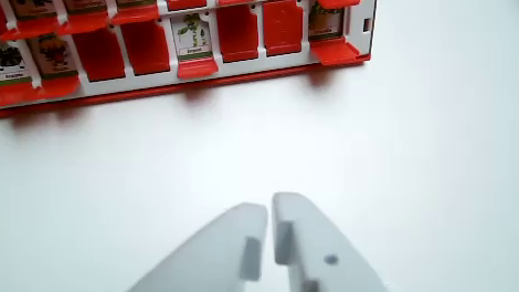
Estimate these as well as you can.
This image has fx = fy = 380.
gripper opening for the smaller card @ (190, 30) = 2.4 cm.
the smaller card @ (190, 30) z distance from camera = 26.2 cm.
